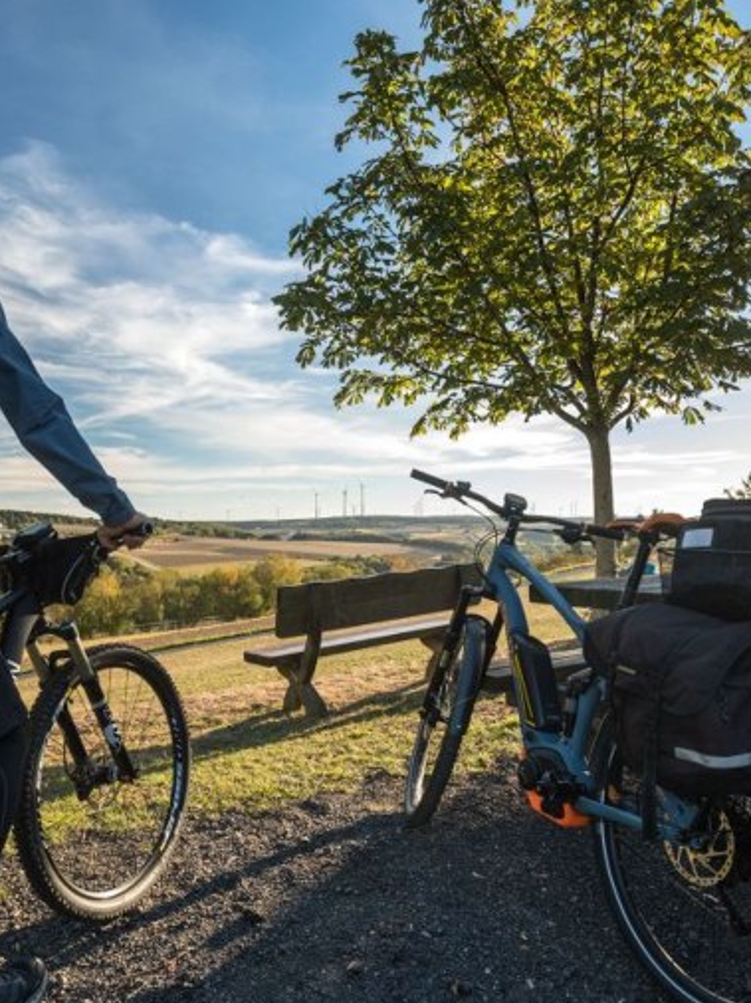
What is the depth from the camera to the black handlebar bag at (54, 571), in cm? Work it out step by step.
Opposite edges: (2, 567), (99, 567)
True span parallel to the image plane ≈ 34.4 cm
Span in the image = 99 − 2 = 97 px
Focal length ≈ 760 px
Depth = focal length × true span ÷ span in the image = 760 × 34.4 ÷ 97 = 269.5 cm
